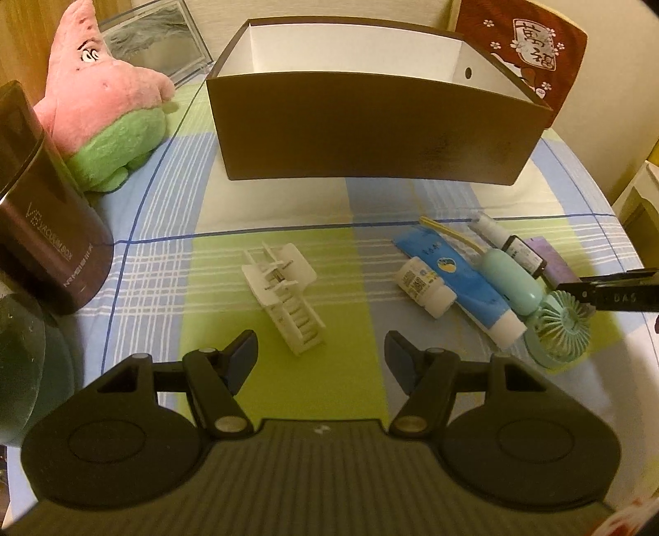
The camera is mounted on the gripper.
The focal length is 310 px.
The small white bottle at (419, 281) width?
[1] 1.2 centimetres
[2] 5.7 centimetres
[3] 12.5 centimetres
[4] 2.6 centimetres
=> [4] 2.6 centimetres
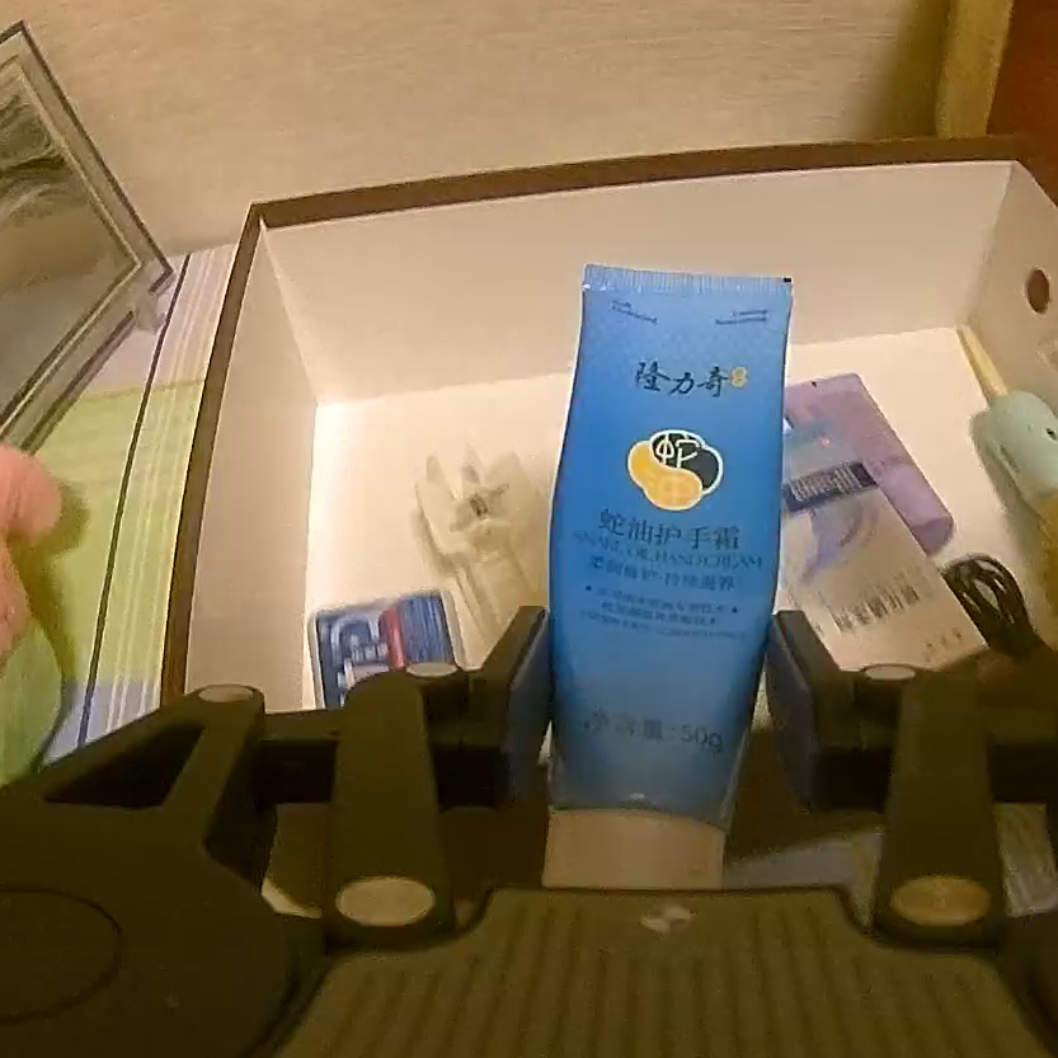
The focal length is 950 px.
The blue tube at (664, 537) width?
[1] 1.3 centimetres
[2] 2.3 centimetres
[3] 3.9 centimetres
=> [3] 3.9 centimetres
